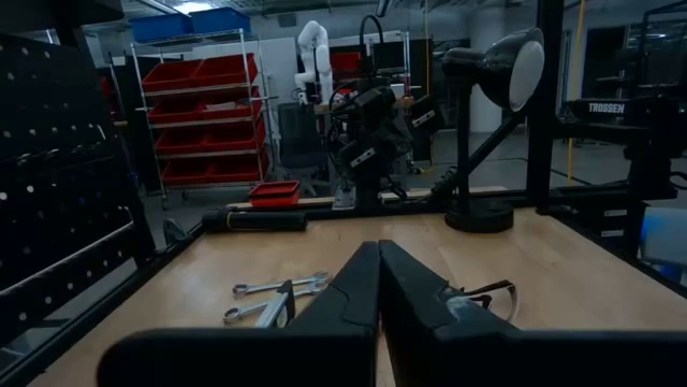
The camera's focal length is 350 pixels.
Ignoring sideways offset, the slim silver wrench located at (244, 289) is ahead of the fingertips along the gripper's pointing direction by 32.4 cm.
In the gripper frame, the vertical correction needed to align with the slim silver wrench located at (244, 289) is 23.9 cm down.
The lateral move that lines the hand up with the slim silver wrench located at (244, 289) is 15.7 cm to the left.
